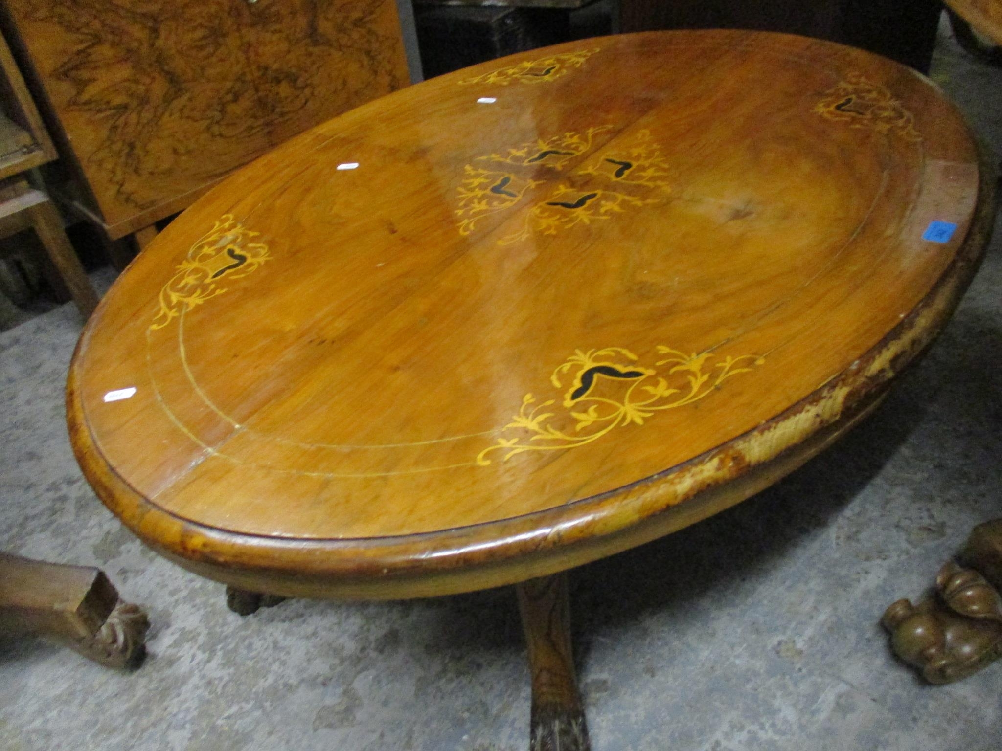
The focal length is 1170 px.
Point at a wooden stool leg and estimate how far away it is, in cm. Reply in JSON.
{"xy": [63, 255], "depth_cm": 184.2}
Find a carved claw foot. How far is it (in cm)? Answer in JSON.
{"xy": [116, 638], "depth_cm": 142.5}
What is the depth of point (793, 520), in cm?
149.4
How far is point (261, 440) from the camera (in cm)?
106.7
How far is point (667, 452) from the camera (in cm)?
100.2
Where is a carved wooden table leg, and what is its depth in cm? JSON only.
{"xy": [249, 601], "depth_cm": 147.7}
